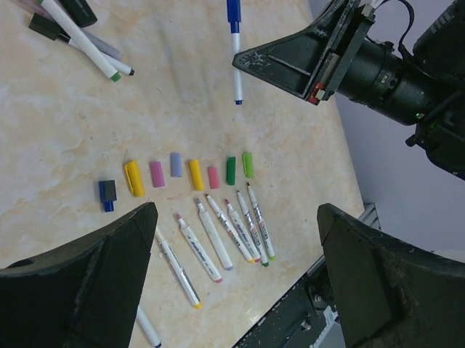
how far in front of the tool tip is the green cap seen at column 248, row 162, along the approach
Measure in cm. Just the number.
22.5
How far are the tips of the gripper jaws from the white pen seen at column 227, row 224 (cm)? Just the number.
26.0
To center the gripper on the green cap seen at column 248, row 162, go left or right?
right
